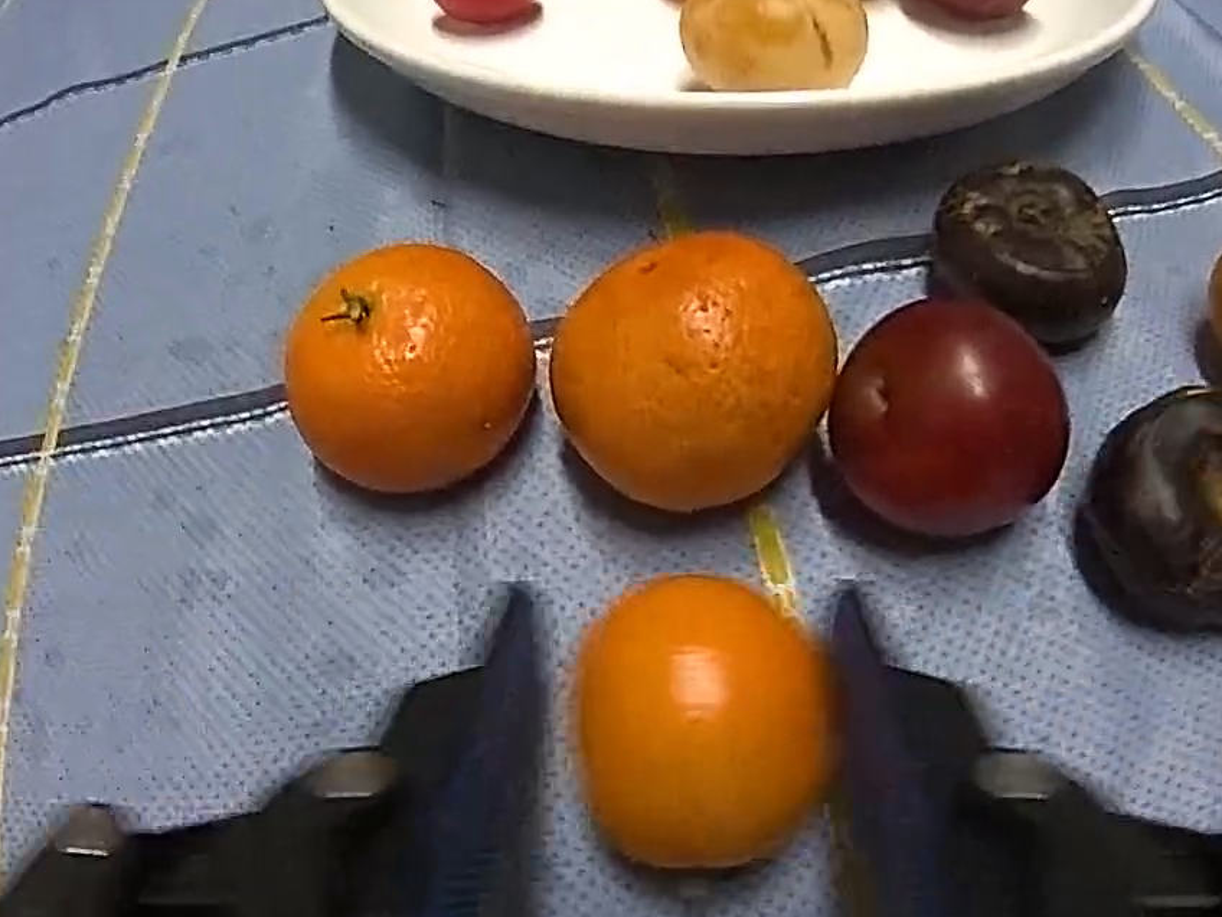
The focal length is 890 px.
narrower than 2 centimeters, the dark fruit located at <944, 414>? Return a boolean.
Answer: False
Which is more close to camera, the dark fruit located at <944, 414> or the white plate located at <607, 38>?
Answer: dark fruit
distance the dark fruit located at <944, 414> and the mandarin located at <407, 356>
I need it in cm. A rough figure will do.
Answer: 8
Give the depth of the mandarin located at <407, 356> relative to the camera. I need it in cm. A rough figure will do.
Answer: 14
